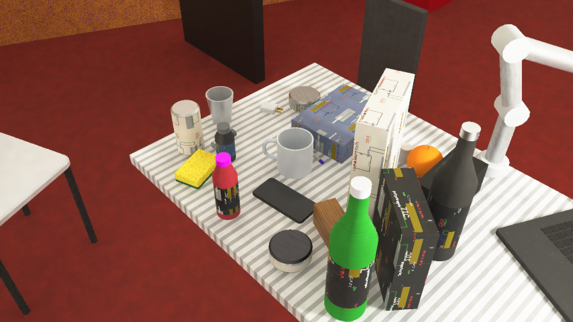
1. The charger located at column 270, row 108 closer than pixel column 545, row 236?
no
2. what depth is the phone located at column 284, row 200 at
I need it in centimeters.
Roughly 111.5 centimeters from the viewpoint.
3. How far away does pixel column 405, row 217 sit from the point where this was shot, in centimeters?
Around 81.4 centimeters.
